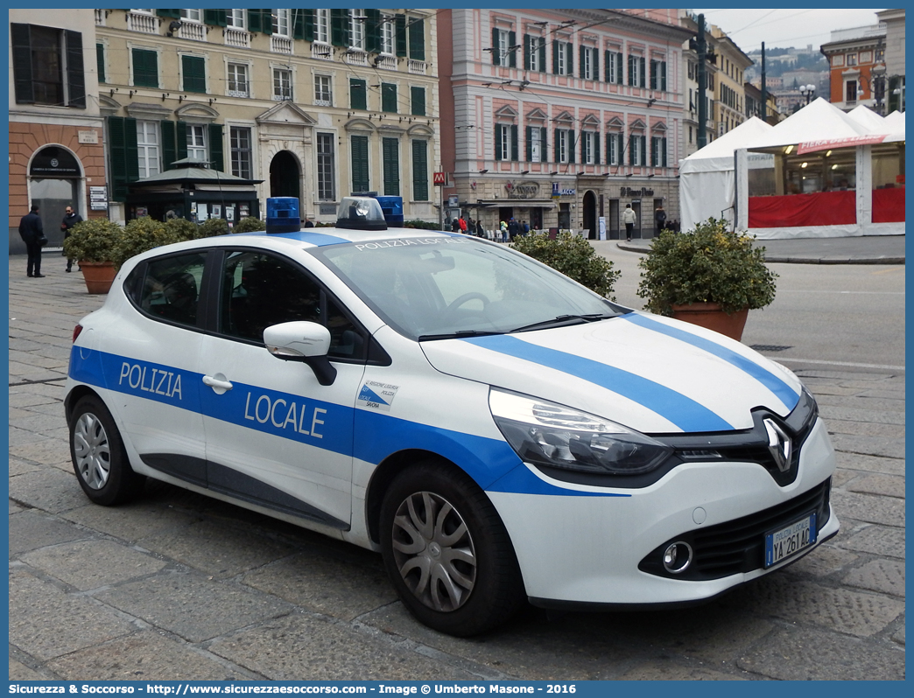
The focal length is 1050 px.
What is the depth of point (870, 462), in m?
5.754
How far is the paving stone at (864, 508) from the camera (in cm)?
497.3
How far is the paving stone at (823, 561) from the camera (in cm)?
428.1
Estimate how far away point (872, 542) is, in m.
4.512
